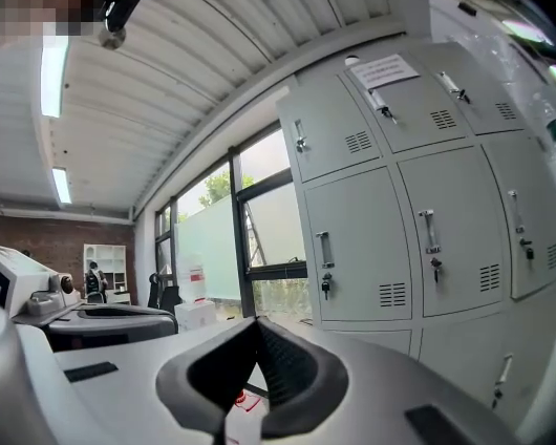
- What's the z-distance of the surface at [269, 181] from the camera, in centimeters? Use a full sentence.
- Seen from the camera, the surface at [269, 181] lies at a depth of 148.0 centimeters.
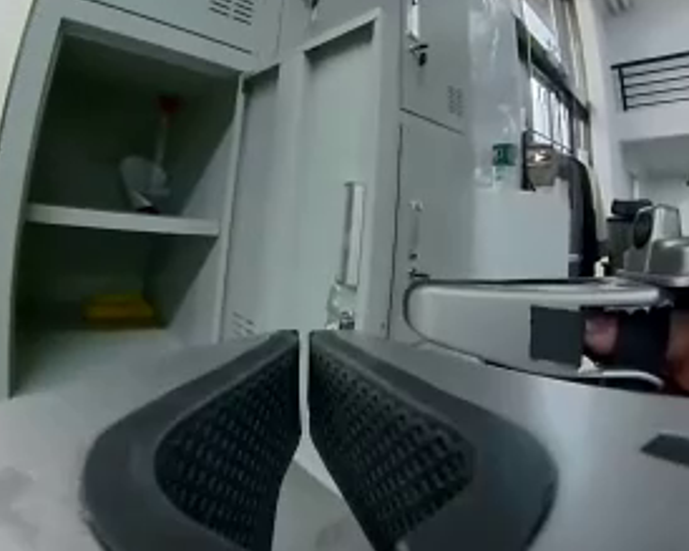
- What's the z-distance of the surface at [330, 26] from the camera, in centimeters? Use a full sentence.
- Seen from the camera, the surface at [330, 26] lies at a depth of 52.6 centimeters.
